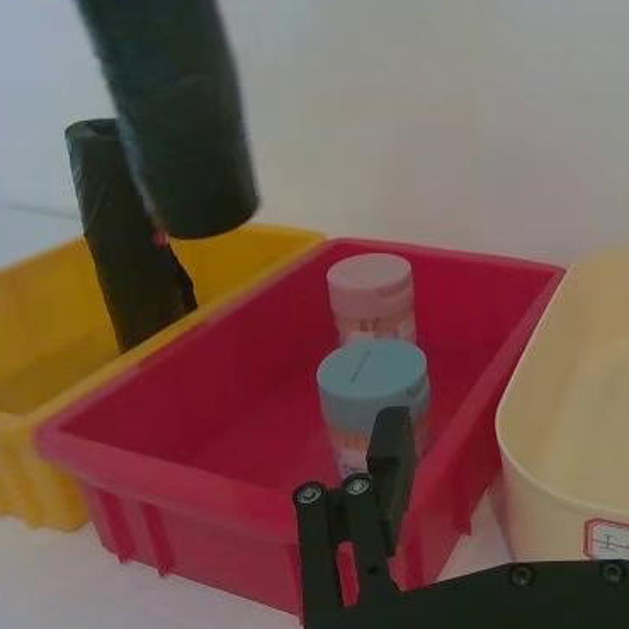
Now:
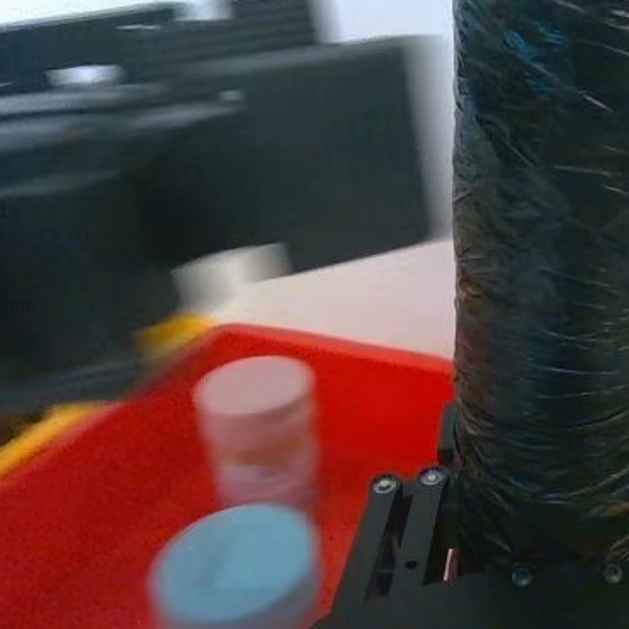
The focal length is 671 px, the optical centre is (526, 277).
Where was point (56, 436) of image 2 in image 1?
[225, 308]
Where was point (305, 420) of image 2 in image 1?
[409, 298]
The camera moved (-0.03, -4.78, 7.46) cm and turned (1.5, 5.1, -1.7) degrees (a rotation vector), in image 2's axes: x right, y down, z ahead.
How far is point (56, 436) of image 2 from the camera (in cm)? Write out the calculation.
Same point in image 1: (225, 308)
Lens distortion: too large to triangulate
Depth ≈ 29.1 cm
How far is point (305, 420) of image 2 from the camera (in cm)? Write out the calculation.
Same point in image 1: (409, 298)
Lens distortion: small
With the camera's turn undone = (409, 298) rotated by (-1.5, -5.1, 1.7) degrees = (345, 312)
Shift in y = 312 - 420 = -108 px
Pixels from centre = 312 - 277 = 35 px
Depth = (focal length * move down - pixels from centre * move ahead) / shift = (671 * (-4.78) - 35 * 7.46) / (-108) = (-3207.38 - 261.1) / (-108) = -3468.48 / (-108) = 32.1 cm
